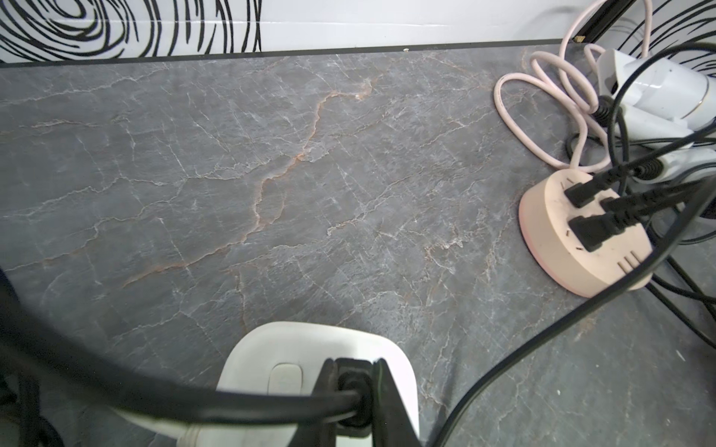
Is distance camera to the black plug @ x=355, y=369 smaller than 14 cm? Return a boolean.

true

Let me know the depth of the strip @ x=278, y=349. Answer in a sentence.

The depth is 11.7 cm.

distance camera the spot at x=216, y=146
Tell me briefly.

Looks like 19.3 cm.

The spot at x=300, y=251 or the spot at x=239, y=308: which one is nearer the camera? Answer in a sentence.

The spot at x=239, y=308 is the nearer one.

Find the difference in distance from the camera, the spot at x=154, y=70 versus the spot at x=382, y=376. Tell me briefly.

Just about 12.6 cm.

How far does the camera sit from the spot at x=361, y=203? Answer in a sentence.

Its depth is about 20.4 cm.

